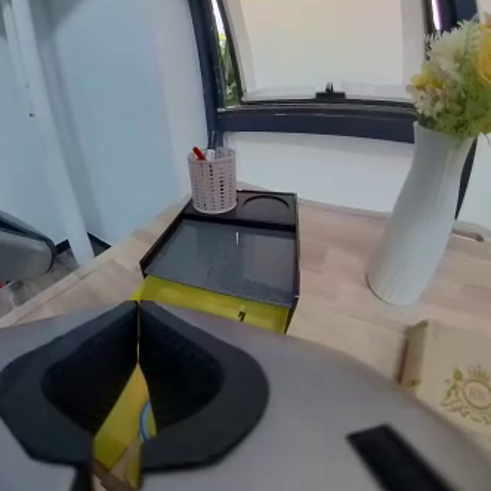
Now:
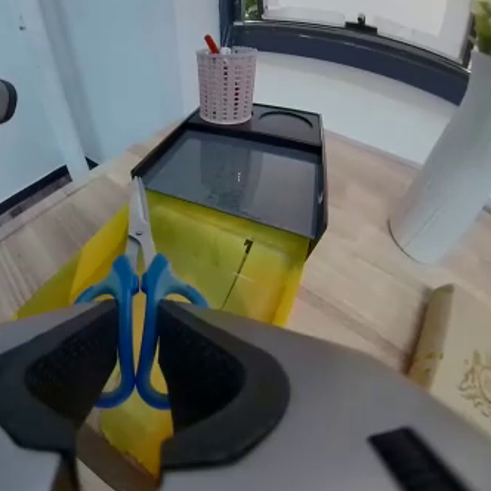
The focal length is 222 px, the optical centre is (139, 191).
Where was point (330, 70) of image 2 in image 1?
[306, 140]
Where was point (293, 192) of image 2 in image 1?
[275, 268]
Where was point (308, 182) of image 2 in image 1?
[287, 257]
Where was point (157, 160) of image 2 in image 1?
[160, 249]
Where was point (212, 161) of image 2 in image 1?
[205, 246]
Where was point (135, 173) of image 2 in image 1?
[142, 263]
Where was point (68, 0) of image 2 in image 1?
[73, 92]
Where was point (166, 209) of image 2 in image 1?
[170, 290]
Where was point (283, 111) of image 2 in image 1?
[263, 195]
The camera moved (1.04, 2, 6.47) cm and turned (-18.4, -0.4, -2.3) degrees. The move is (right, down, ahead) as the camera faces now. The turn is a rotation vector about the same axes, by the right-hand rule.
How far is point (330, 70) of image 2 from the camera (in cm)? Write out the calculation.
Match in image 1: (306, 140)
Lens distortion: too large to triangulate
Depth ≈ 54.6 cm
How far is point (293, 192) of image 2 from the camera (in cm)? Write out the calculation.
Match in image 1: (275, 268)
Lens distortion: too large to triangulate
Depth ≈ 20.9 cm
